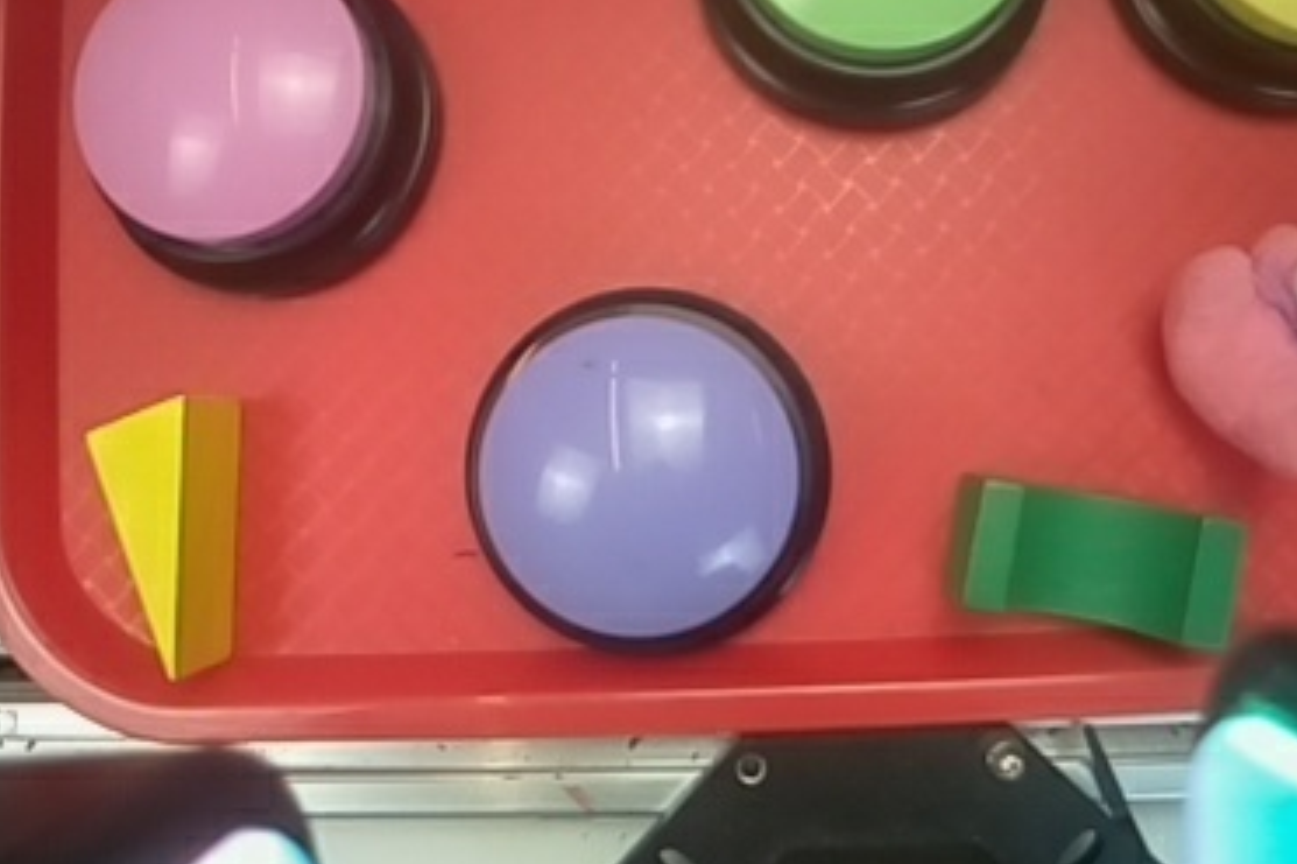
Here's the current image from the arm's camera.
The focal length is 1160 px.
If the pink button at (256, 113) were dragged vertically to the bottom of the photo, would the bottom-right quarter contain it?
no

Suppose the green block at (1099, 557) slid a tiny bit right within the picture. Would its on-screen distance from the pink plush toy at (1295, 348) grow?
no

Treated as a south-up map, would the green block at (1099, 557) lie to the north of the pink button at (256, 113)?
yes

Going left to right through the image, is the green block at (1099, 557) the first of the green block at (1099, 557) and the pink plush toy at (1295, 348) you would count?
yes

